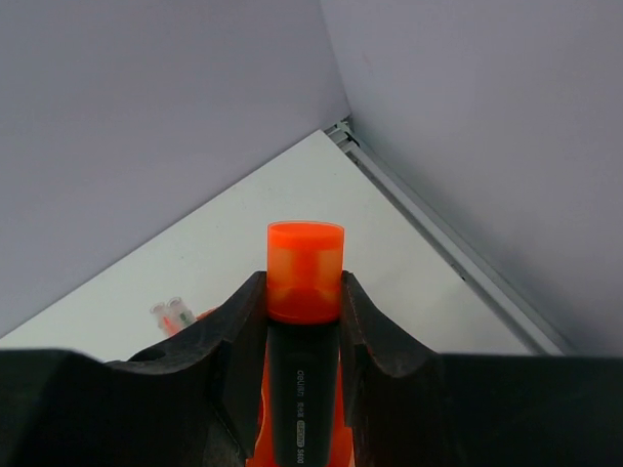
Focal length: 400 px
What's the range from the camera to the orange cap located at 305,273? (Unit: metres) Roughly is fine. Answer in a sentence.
Measured from the camera, the orange cap located at 305,273 is 0.13 metres away.
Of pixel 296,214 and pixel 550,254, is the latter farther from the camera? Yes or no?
No
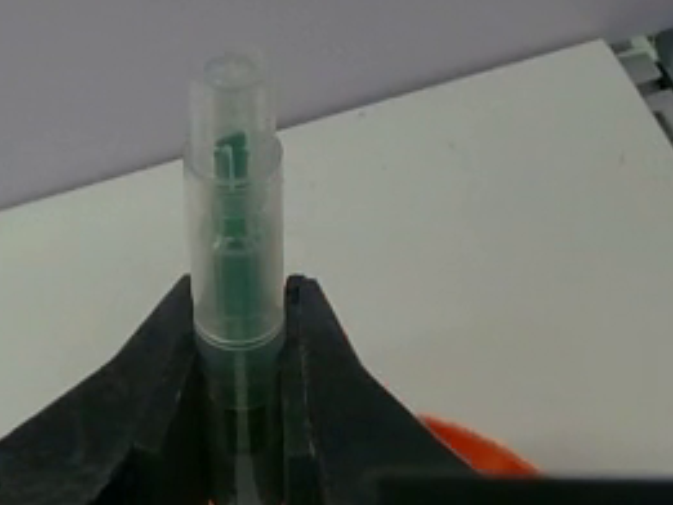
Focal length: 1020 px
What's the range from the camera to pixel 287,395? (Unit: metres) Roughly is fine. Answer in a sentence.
Measured from the camera, pixel 287,395 is 0.10 metres away.
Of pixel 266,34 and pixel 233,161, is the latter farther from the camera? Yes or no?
No
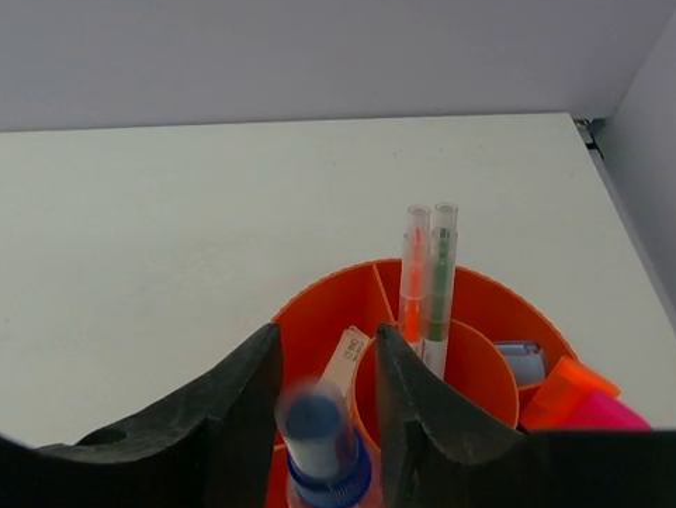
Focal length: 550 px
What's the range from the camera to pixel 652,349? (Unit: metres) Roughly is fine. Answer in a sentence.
Measured from the camera, pixel 652,349 is 0.35 metres away.
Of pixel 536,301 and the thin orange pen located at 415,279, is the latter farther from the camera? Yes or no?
No
